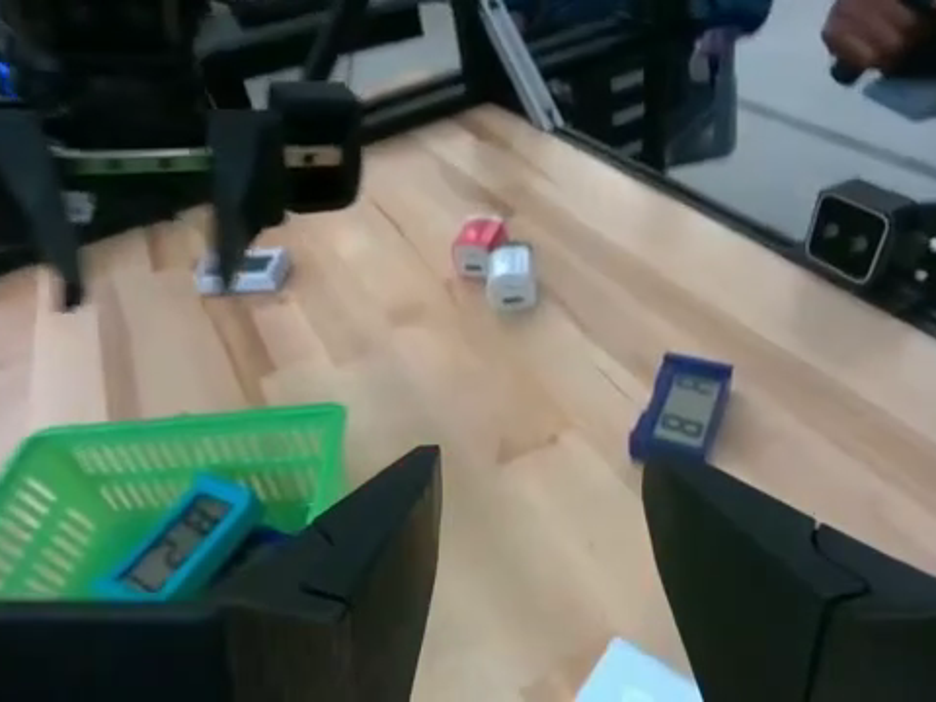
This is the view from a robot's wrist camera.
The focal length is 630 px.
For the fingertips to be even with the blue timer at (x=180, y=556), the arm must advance 11.3 cm.
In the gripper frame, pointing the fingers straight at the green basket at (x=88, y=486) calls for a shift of 19.7 cm to the left and 10.0 cm down.
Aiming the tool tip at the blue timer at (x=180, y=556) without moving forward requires 13.5 cm to the left and 10.6 cm down.
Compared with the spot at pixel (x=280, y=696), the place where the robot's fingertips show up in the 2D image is higher.
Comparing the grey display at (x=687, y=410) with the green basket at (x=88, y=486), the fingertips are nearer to the grey display.
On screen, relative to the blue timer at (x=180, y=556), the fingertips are higher.
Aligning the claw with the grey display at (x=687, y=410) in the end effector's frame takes 8.0 cm to the right and 6.8 cm down.
